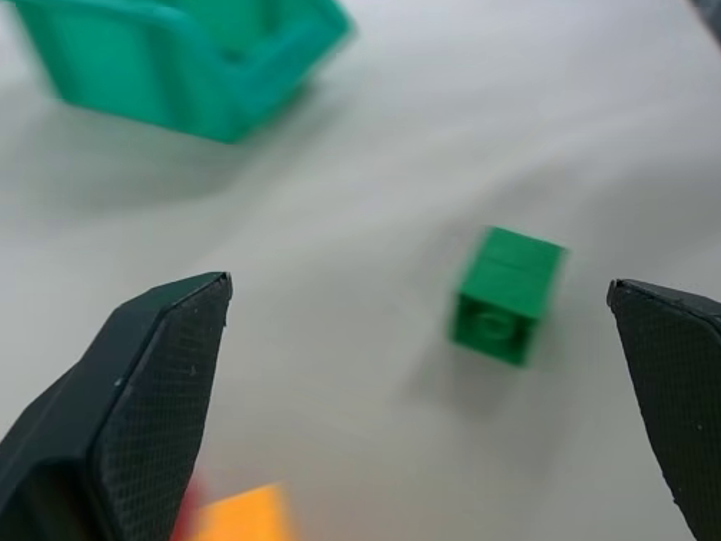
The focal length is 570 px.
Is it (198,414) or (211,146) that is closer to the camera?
(198,414)

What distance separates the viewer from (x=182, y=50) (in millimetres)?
288

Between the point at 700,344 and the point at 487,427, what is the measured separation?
11.5 centimetres

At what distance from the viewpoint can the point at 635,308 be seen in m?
0.093

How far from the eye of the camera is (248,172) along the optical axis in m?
0.300

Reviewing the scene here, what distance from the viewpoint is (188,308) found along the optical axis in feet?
0.269

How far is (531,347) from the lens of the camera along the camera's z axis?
0.202 meters

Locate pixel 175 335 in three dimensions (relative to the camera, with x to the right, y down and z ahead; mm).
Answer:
(-25, 9, 76)

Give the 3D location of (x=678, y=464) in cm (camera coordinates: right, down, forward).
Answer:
(4.5, 2.8, 7.8)

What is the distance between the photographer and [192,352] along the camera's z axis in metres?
0.083

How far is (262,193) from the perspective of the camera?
28.5cm

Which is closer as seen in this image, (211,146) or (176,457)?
(176,457)

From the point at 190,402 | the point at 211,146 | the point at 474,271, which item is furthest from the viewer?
the point at 211,146

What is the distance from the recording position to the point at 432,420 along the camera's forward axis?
0.185 metres

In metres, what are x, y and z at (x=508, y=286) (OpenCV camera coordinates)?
(0.050, 0.006, 0.191)

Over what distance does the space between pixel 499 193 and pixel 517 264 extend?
0.080m

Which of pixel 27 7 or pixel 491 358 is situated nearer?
pixel 491 358

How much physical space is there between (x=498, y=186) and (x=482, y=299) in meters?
0.103

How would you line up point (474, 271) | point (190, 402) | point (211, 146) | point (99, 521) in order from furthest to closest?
1. point (211, 146)
2. point (474, 271)
3. point (190, 402)
4. point (99, 521)

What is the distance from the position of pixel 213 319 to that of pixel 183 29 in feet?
0.748

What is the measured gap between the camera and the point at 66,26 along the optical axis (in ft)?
1.045

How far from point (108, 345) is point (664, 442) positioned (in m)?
0.079

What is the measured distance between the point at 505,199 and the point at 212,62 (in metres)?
0.162
